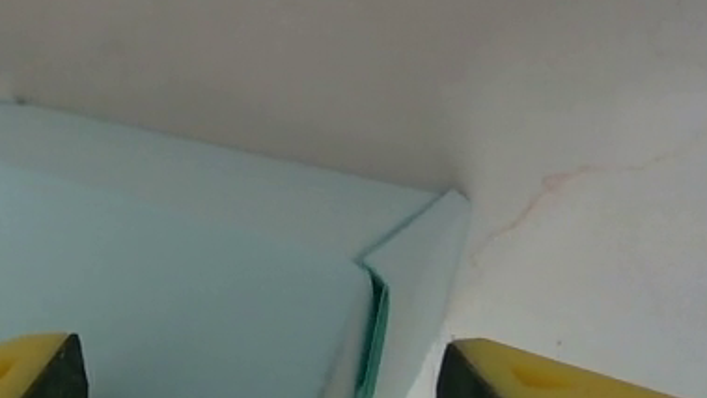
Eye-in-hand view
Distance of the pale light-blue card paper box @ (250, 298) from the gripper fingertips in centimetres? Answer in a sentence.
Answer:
It's 1.4cm.
